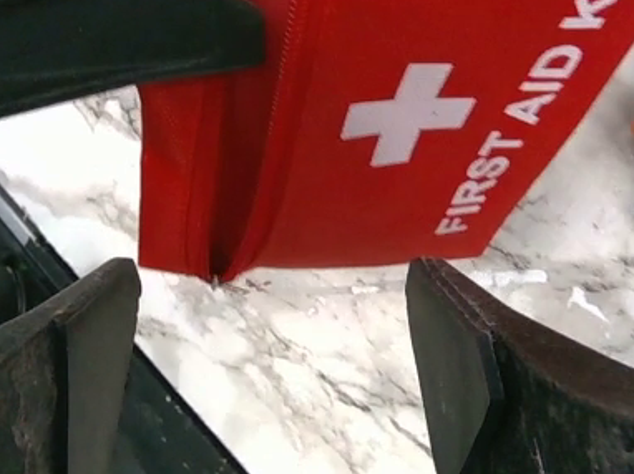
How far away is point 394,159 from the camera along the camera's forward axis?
0.177 meters

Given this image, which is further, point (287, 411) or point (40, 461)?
point (287, 411)

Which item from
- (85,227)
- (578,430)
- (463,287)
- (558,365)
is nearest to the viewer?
(578,430)

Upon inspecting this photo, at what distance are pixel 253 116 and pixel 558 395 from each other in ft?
0.361

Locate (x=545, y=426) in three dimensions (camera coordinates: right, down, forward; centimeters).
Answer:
(2.5, 2.1, 7.4)

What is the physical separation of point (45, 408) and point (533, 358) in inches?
2.70

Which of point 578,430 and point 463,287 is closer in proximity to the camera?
point 578,430

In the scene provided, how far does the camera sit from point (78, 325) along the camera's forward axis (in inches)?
4.26

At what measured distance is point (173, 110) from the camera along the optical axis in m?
0.162

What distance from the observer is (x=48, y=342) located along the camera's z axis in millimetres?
96

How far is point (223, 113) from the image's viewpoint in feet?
0.536

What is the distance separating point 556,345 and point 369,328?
22.6cm

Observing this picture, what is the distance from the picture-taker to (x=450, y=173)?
188 mm

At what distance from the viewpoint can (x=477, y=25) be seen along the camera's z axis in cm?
14.6

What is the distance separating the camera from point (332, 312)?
32.6 centimetres

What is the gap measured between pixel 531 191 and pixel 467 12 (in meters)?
0.165

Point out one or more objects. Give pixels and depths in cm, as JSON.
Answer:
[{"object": "pouch", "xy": [432, 7], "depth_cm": 13.9}]

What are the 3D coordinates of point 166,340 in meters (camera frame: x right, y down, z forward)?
(-0.082, 0.056, 0.361)
